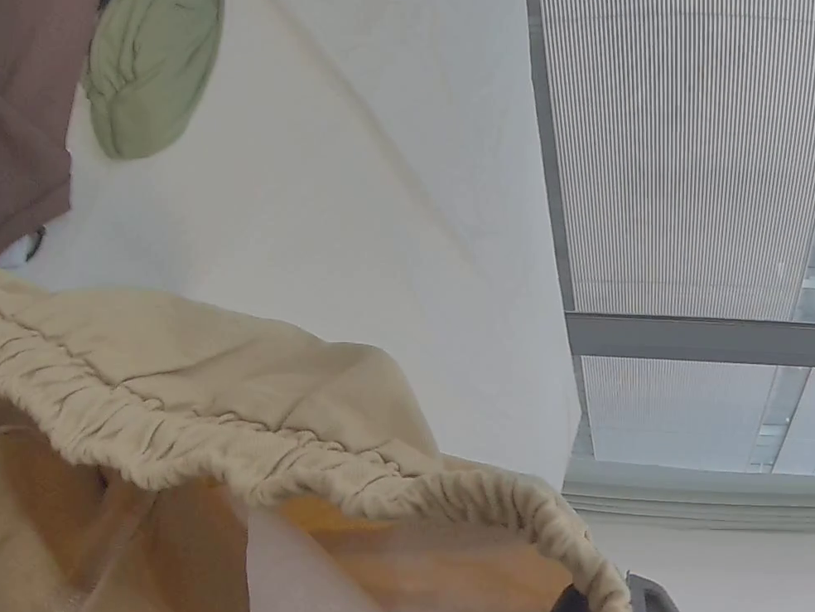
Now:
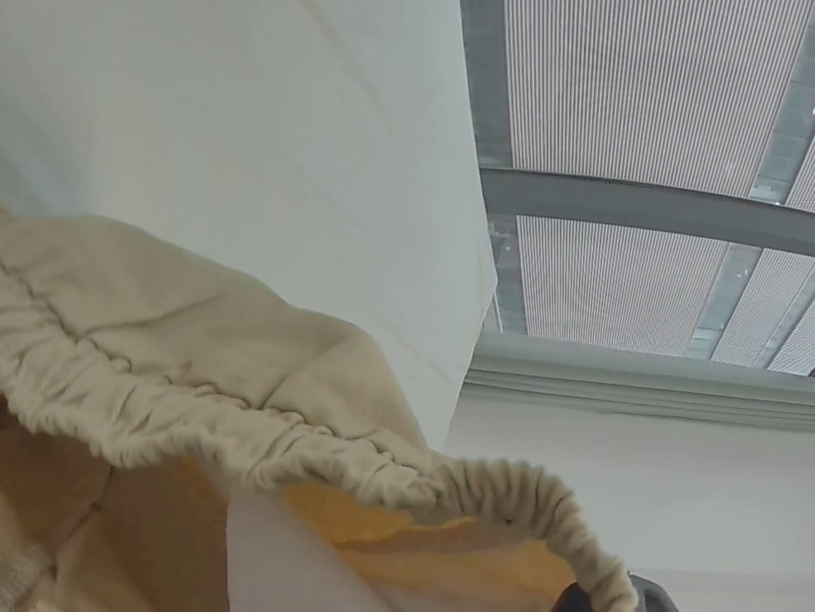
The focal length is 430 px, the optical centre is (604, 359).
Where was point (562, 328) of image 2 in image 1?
[641, 451]
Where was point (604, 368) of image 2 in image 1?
[683, 488]
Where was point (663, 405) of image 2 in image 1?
[740, 519]
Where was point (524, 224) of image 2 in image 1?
[595, 358]
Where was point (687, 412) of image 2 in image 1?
[765, 523]
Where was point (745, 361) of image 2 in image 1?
out of view
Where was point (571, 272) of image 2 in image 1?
[649, 402]
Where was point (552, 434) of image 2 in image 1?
[633, 551]
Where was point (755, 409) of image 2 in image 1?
out of view
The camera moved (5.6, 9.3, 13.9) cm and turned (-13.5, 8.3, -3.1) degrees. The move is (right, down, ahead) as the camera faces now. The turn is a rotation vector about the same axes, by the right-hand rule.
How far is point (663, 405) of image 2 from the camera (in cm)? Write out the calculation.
In image 1: (740, 519)
Lens distortion: too large to triangulate
Estimated depth ≈ 206.6 cm
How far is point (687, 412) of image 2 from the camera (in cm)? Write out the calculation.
In image 1: (765, 523)
Lens distortion: too large to triangulate
Estimated depth ≈ 211.6 cm
